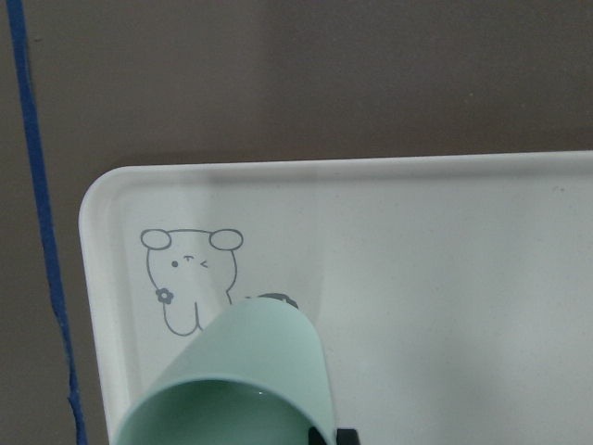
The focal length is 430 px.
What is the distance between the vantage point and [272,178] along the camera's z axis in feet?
0.72

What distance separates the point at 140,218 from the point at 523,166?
19.7 cm

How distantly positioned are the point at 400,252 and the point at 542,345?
0.274 feet

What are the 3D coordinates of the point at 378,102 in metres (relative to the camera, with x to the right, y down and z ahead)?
(0.040, -0.057, 0.207)

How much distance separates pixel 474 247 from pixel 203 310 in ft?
0.49

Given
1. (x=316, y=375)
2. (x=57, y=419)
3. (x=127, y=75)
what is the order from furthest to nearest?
(x=57, y=419), (x=127, y=75), (x=316, y=375)

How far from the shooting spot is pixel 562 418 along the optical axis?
0.22 m

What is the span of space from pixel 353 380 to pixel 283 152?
12.9 cm

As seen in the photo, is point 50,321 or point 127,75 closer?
point 127,75

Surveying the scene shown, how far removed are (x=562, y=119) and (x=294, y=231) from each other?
0.14 metres

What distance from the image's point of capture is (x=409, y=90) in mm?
203

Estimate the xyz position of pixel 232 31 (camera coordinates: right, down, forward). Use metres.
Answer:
(-0.032, -0.095, 0.213)

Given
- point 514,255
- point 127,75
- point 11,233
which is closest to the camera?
point 514,255

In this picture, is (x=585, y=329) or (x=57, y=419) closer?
(x=585, y=329)

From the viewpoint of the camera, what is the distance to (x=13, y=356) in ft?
0.92

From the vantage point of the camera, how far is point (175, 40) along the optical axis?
8.65 inches

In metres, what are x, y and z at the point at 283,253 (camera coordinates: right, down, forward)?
(-0.007, 0.017, 0.228)

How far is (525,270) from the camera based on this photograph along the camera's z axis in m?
0.21

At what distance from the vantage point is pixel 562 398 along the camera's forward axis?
0.21m

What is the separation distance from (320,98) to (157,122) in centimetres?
8.9

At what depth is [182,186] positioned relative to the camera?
23.0 cm

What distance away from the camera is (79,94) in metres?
0.23

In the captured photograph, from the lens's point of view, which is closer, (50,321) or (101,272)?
(101,272)
